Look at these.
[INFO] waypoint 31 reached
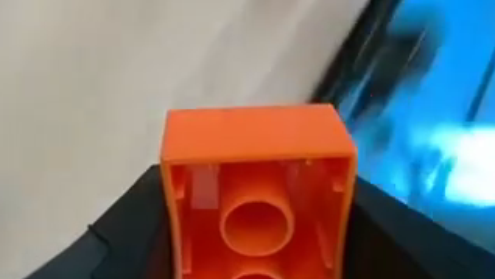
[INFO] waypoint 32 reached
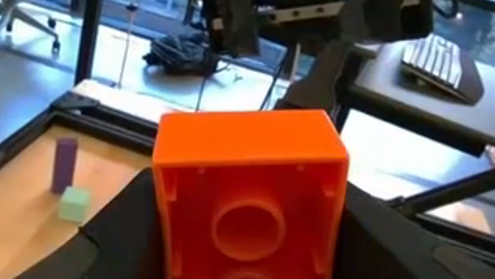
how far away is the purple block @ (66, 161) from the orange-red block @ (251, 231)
57.6 cm
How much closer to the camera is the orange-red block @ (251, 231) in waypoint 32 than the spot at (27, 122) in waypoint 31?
17.7 cm
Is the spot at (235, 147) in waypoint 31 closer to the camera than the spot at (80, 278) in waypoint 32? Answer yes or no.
no
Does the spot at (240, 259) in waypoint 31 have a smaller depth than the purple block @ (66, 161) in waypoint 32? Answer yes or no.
yes
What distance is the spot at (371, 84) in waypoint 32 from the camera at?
110.6 cm
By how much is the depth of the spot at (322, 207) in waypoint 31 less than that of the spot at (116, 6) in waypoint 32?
323.9 cm
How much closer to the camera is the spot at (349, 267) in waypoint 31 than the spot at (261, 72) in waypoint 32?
340.7 cm
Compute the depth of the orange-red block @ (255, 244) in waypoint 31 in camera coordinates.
9.1 cm
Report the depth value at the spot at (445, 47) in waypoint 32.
146.0 cm
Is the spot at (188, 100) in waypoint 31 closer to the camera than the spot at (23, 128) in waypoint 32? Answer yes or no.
yes
